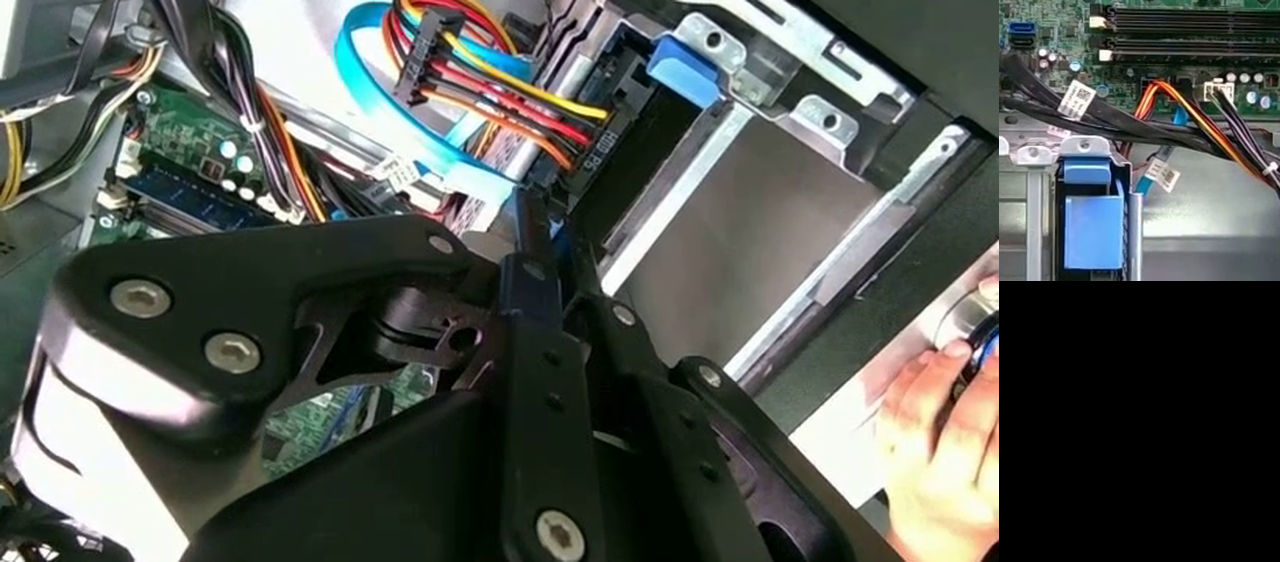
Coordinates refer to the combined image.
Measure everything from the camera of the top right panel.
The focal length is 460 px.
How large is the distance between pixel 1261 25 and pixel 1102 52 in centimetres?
10.7

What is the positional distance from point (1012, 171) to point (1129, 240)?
159 mm

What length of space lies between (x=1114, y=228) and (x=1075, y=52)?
0.16 meters

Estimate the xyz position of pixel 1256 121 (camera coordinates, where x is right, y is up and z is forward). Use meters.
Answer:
(0.078, 0.013, 0.323)

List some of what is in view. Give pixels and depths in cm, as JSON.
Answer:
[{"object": "disk", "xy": [1093, 220], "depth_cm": 16.4}]

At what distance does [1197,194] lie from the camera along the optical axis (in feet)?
1.09

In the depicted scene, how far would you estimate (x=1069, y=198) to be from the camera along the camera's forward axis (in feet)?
0.53

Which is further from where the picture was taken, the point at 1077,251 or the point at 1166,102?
the point at 1166,102

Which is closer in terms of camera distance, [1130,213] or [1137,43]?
[1130,213]

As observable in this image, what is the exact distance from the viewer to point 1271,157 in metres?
0.27

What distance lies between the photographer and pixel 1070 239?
16.2 cm

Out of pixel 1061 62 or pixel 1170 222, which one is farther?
pixel 1170 222

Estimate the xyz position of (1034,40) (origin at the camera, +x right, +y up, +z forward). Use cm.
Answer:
(-6.7, 6.4, 28.8)

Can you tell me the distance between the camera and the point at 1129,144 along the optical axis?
255mm

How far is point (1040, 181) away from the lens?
0.537 feet

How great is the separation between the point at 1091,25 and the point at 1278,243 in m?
0.20

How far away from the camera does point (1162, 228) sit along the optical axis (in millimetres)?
328

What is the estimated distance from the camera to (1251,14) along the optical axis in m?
0.31
